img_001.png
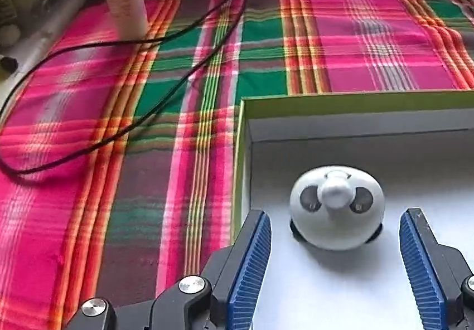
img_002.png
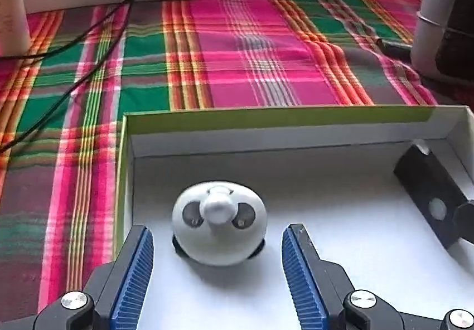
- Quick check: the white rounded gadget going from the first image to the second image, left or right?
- Left.
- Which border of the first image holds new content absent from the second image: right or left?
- Left.
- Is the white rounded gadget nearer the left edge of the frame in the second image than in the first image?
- Yes.
